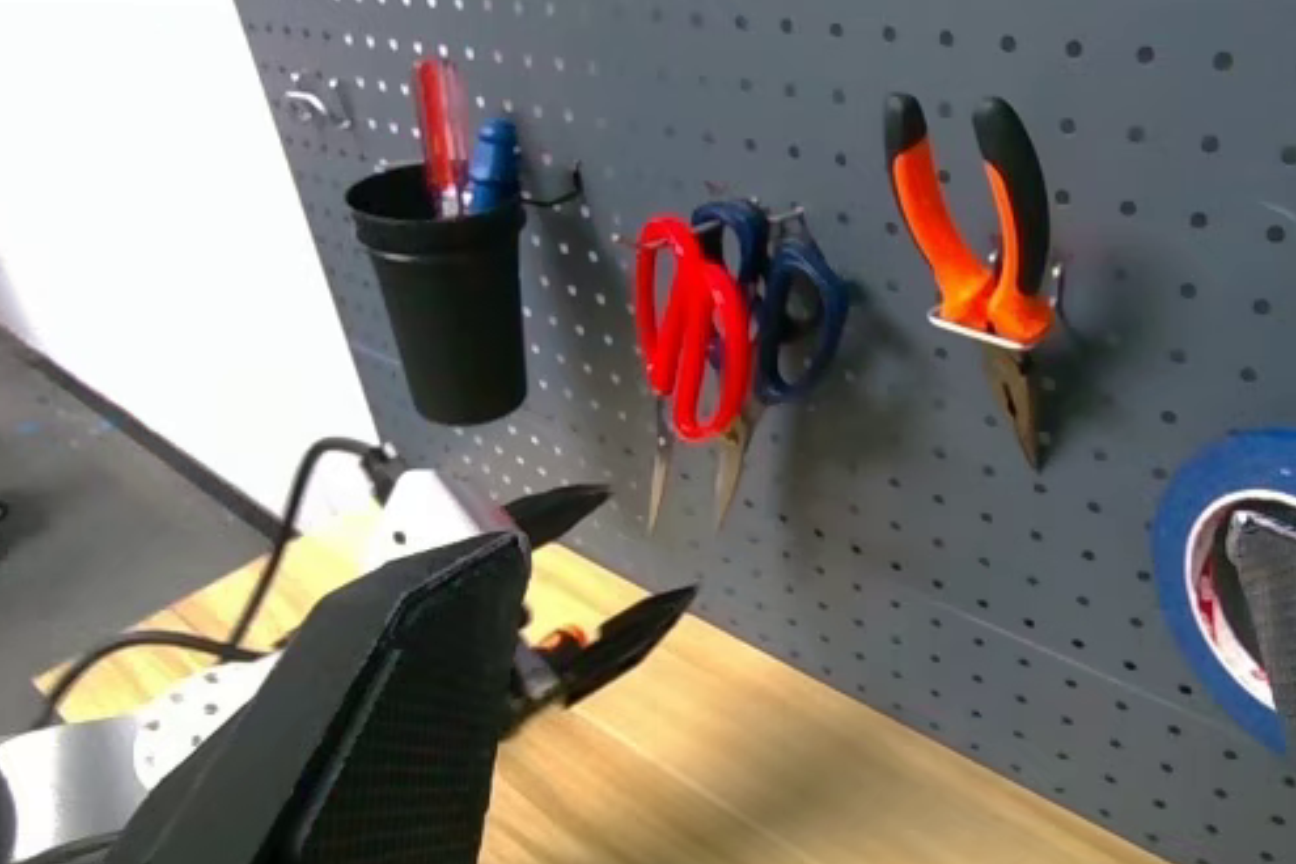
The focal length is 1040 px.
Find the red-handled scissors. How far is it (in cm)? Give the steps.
Location: (702, 336)
Edge pixels: (648, 373), (750, 373)
Size in pixels = 750 - 648 = 102 px
True size ≈ 4.4 cm
Depth = focal length · true size / size in pixels = 1040 · 4.4 / 102 = 44.9 cm
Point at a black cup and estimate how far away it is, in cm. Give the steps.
Location: (446, 273)
Edge pixels: (388, 312), (517, 268)
Size in pixels = √((517 - 388)² + (312 - 268)²) = 136 px
True size ≈ 6.5 cm
Depth = focal length · true size / size in pixels = 1040 · 6.5 / 136 = 49.7 cm
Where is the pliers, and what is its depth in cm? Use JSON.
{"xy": [993, 305], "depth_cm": 35.5}
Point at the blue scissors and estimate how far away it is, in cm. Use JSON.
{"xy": [794, 323], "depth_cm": 44.4}
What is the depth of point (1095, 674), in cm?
47.2
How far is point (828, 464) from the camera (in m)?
0.521
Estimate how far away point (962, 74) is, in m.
0.363
